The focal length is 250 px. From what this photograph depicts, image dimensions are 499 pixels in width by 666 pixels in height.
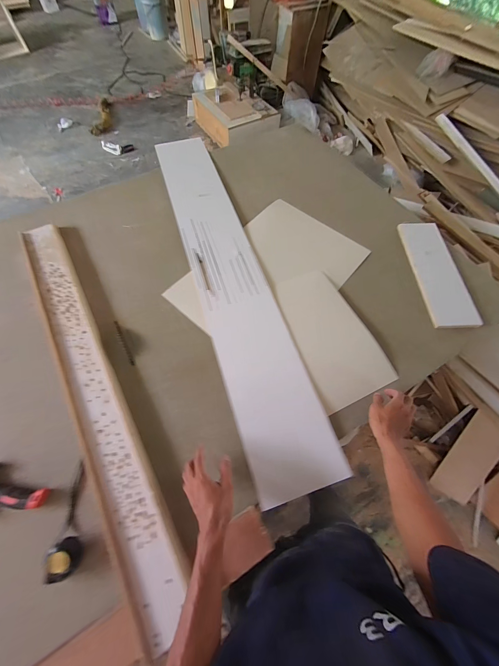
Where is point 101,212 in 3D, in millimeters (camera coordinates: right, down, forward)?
(-544, -443, 911)

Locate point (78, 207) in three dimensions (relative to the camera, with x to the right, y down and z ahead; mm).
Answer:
(-633, -464, 920)

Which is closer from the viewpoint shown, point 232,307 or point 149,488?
point 149,488

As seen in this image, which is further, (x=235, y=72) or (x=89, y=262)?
(x=235, y=72)

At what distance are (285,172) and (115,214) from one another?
702mm

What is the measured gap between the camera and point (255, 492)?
0.551 m

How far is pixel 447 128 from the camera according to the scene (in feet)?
5.391

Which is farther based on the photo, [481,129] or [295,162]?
[481,129]

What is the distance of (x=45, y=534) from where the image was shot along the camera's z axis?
0.505m

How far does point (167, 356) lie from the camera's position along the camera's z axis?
0.691 metres

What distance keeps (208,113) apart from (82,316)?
2359mm

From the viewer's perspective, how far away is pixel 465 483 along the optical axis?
1152 millimetres

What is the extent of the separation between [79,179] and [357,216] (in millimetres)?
2186

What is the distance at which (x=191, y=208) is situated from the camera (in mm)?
914

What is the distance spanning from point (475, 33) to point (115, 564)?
3150 mm

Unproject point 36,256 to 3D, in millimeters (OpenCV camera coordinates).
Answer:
(-676, -242, 789)

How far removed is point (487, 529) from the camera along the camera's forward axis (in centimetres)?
110.3

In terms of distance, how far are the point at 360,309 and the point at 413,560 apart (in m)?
0.573

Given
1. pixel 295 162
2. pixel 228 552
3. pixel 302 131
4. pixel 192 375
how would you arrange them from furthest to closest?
pixel 302 131 > pixel 295 162 > pixel 192 375 > pixel 228 552

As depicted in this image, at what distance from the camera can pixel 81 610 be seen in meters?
0.464

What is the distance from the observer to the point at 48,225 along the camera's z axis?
849mm

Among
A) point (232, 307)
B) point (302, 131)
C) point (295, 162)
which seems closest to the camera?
point (232, 307)

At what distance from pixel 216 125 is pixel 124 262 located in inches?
79.35
